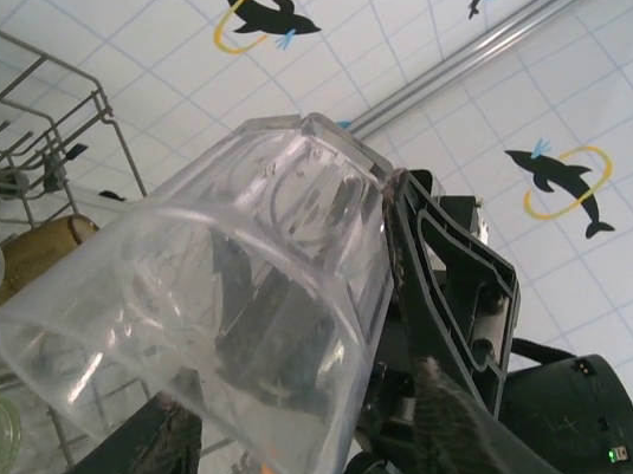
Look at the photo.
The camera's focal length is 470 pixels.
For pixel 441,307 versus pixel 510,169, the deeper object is pixel 510,169.
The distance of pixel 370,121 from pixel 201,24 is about 0.383m.
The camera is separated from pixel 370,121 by 0.804m.
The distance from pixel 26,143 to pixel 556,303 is 0.732m.
